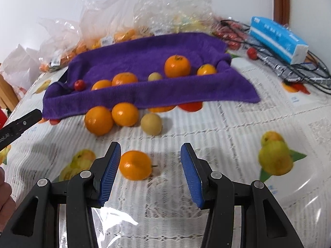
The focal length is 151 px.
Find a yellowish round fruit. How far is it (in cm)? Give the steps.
Position in the image: (151, 124)
Edges: (140, 122), (162, 126)
Apparent size = √((162 - 140)² + (126 - 122)²) = 22 px
Actual size ≈ 2.7 cm
Distance from the camera = focal length · actual size / apparent size = 151 · 2.7 / 22 = 18.5 cm
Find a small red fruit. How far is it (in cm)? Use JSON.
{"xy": [79, 84], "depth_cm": 27.8}
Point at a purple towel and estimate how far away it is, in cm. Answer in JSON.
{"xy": [147, 51], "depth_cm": 35.5}
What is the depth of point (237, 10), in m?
0.401
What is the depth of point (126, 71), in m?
0.304
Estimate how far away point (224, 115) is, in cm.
18.4
